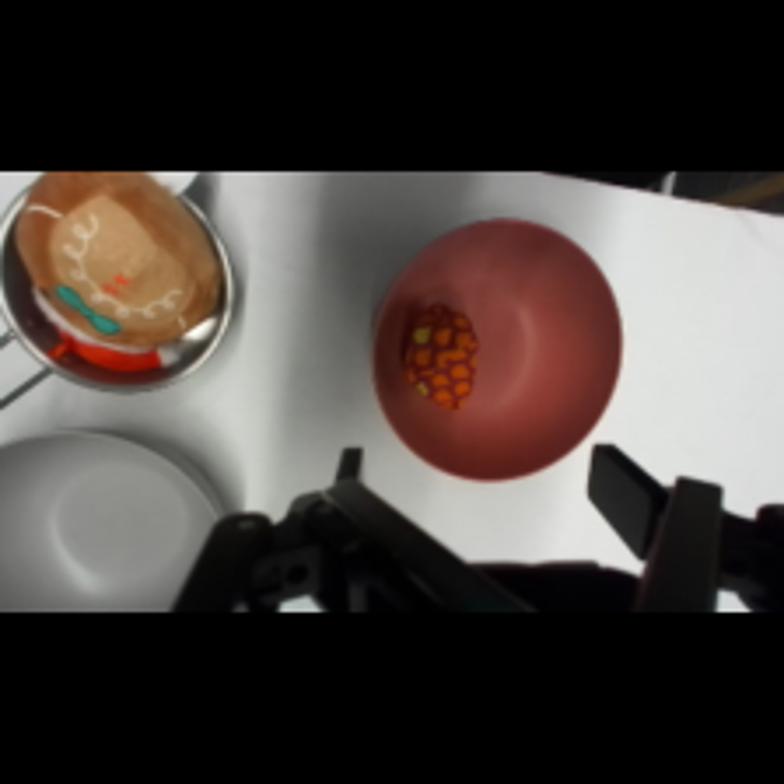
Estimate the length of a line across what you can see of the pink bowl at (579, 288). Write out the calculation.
Real span ≈ 17.4 cm
Edge pixels: (498, 222), (498, 477)
Span in the image = 477 − 222 = 255 px
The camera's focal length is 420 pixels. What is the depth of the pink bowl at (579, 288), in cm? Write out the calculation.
Depth = focal length × real span ÷ span in the image = 420 × 17.4 ÷ 255 = 28.7 cm
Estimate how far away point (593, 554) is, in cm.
39.1
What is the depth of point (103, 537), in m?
0.318
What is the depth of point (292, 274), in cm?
30.8
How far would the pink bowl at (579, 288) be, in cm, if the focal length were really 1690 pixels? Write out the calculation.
Depth = focal length × real span ÷ span in the image = 1690 × 17.4 ÷ 255 = 115.3 cm
